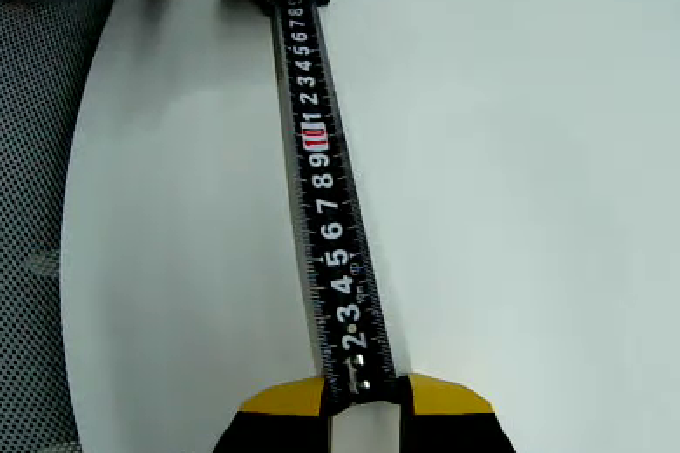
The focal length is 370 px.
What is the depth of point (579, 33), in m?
0.182
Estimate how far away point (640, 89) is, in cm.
17.0
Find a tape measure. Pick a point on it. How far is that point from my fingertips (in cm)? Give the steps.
Where the fingertips would meet: at (376, 362), depth ≈ 12.5 cm
Tape measure: at (333, 255), depth ≈ 11.8 cm
Forward = object depth − fingertip depth = 11.8 − 12.5 = -0.7 cm
Right of the fingertips ≈ -1.4 cm
Down from the fingertips ≈ -4.2 cm
Total distance = √(forward² + right² + down²) = √((-0.7)² + (-1.4)² + (-4.2)²) = 4.5 cm
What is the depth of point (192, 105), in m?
0.169
